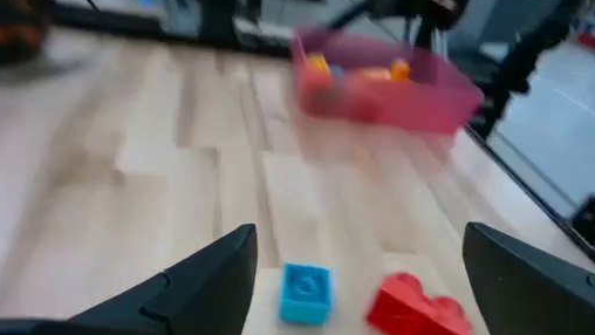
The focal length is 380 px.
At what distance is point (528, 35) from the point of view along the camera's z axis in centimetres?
70.1

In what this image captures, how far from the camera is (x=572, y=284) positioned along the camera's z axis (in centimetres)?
6.5

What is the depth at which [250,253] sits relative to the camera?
0.325ft

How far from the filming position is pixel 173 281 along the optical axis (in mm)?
72

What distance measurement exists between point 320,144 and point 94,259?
0.844ft

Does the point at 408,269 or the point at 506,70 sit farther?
the point at 506,70

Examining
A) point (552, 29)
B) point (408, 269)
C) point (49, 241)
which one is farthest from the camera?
point (552, 29)

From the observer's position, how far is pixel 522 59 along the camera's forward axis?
72.2 centimetres

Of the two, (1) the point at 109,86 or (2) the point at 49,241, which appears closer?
(2) the point at 49,241

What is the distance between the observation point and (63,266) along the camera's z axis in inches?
9.97

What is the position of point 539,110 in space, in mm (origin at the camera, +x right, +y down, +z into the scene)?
(2149, -506, 3190)

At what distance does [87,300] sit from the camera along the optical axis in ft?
0.775

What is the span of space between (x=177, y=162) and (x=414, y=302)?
0.243 m

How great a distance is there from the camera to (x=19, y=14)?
41.5cm

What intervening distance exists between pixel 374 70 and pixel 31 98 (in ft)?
1.555

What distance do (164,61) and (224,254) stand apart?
51.0 cm

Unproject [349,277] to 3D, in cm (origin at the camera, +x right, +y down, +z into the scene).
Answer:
(4.0, 8.4, 28.8)

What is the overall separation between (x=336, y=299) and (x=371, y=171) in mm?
181

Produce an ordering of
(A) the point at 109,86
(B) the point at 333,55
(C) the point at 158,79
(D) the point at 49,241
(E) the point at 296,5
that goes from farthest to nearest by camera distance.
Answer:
1. (E) the point at 296,5
2. (B) the point at 333,55
3. (C) the point at 158,79
4. (A) the point at 109,86
5. (D) the point at 49,241

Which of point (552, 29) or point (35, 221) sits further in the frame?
point (552, 29)

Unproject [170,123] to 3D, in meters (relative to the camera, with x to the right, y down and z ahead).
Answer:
(-0.133, -0.047, 0.415)

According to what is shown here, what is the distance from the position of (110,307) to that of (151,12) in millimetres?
667

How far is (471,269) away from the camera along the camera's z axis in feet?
0.323
